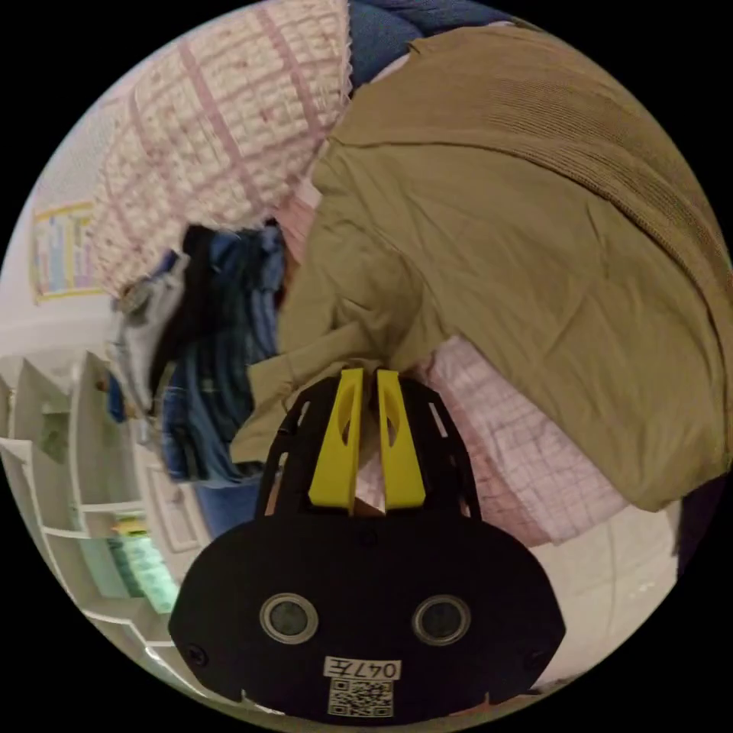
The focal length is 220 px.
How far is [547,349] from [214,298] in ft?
1.685

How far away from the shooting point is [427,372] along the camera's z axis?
10.77 inches

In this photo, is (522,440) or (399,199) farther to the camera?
(399,199)

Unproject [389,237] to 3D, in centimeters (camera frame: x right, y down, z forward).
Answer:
(2.7, -20.0, 27.9)

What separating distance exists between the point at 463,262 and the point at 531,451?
0.230 meters

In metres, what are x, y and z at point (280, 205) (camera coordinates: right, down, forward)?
(-0.257, -0.484, 0.471)

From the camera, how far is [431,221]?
9.04 inches

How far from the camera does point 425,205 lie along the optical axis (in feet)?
0.755

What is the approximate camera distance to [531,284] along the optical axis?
168 mm

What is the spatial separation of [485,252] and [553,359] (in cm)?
13.5

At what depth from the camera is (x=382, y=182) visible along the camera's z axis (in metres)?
0.261

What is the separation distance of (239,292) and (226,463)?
13.12 inches

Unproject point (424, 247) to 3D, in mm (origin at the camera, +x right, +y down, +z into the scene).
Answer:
(69, -163, 244)

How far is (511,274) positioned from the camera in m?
0.181

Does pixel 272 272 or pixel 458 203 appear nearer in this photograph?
pixel 458 203

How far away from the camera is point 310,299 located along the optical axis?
378 millimetres

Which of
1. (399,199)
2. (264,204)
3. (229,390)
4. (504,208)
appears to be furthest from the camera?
(264,204)

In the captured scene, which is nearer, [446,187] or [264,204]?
[446,187]

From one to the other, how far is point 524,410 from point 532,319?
0.316ft

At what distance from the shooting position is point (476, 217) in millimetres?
192

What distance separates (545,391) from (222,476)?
0.484m

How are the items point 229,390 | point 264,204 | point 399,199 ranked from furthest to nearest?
point 264,204
point 229,390
point 399,199

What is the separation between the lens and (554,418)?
165 millimetres
